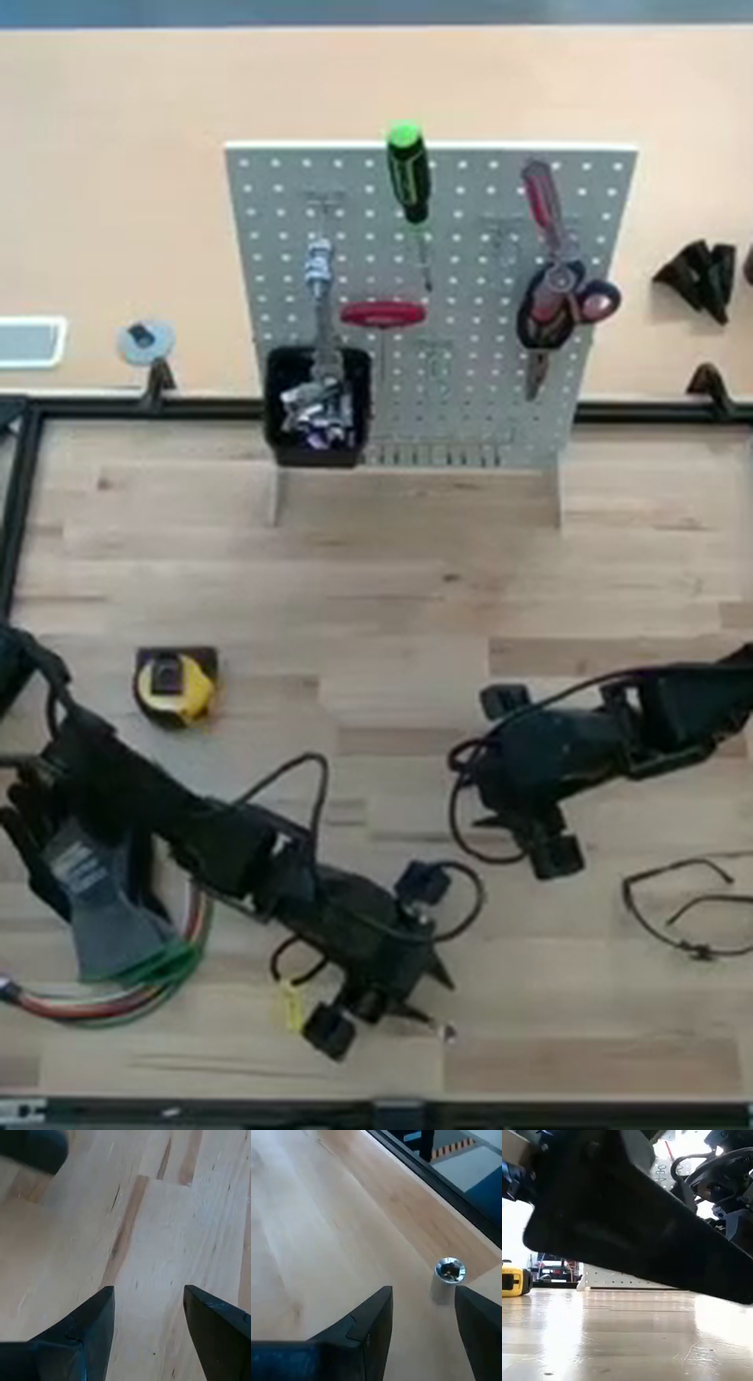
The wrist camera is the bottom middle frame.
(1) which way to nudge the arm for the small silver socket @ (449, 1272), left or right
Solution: Right.
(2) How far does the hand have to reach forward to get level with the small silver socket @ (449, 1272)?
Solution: 0.014 meters.
